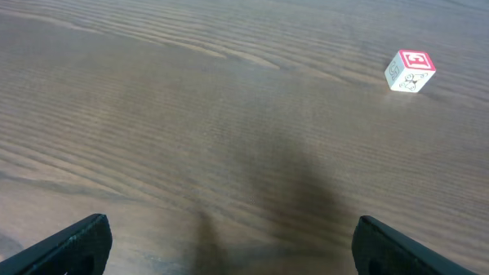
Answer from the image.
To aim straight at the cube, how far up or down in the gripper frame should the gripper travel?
1.4 cm up.
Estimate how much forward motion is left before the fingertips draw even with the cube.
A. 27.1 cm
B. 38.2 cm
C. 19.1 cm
C. 19.1 cm
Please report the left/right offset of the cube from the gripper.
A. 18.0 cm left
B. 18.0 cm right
B. 18.0 cm right
